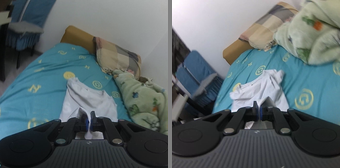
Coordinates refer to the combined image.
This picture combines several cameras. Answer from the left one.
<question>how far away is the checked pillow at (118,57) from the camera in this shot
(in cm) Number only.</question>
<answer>93.2</answer>
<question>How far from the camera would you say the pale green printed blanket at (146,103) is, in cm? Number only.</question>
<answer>48.4</answer>
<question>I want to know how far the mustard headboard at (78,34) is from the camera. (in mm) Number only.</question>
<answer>949</answer>
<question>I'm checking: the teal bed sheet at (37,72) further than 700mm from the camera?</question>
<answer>nope</answer>
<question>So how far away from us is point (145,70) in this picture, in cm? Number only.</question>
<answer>111.1</answer>
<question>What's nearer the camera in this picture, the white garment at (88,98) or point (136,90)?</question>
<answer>white garment at (88,98)</answer>
